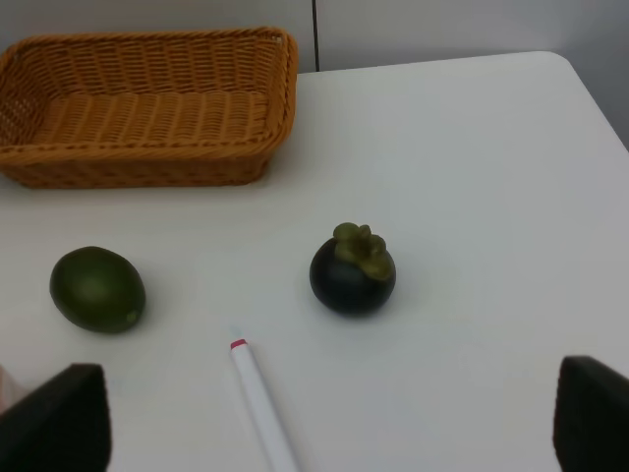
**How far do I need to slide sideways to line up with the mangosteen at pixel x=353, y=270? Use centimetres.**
2.4 centimetres to the right

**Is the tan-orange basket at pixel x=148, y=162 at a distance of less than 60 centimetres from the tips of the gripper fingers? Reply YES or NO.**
YES

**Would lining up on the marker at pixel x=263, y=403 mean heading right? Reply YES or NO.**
NO

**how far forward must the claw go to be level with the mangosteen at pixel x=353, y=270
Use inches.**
10.4 inches

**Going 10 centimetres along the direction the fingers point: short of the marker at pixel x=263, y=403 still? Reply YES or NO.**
YES

